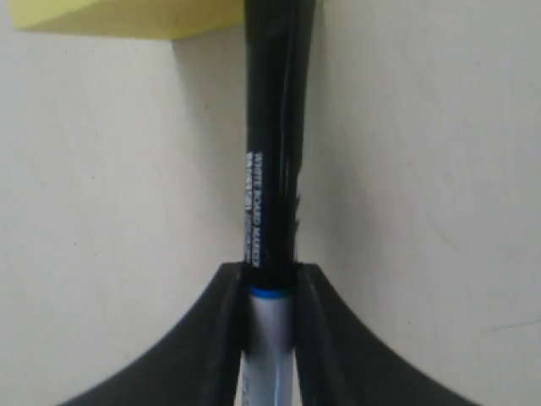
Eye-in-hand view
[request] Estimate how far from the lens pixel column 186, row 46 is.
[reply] 15.1 cm.
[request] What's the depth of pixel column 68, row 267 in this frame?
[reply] Maybe 21.8 cm.
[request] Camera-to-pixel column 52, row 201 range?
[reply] I'd say 21.0 cm.
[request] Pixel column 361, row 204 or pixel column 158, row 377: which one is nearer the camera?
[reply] Should be pixel column 158, row 377.
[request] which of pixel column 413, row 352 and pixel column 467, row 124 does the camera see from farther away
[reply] Pixel column 413, row 352 is the farther one.
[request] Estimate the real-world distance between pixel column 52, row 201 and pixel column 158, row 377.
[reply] I'd say 17.2 cm.
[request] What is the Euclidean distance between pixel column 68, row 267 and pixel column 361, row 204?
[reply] Looks like 16.0 cm.
